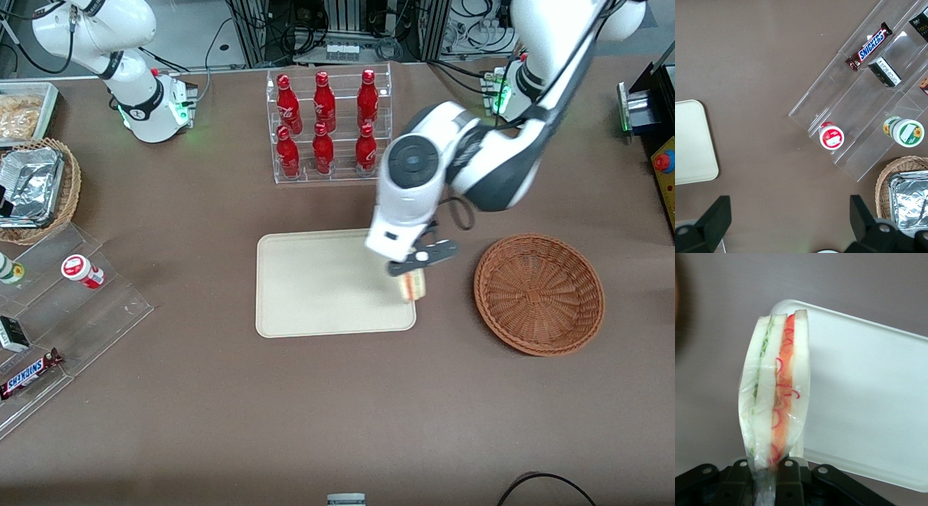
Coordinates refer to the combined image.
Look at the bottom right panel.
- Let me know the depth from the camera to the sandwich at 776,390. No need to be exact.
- 5 inches from the camera.
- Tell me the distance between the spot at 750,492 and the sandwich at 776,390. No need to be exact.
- That's roughly 2 inches.
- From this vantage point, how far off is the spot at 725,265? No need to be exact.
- The camera is 12 inches from the spot at 725,265.
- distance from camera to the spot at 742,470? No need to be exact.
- 4 inches or so.
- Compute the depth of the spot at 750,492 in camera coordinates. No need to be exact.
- Maybe 4 inches.
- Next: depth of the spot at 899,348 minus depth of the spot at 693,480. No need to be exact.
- Around 10 inches deeper.
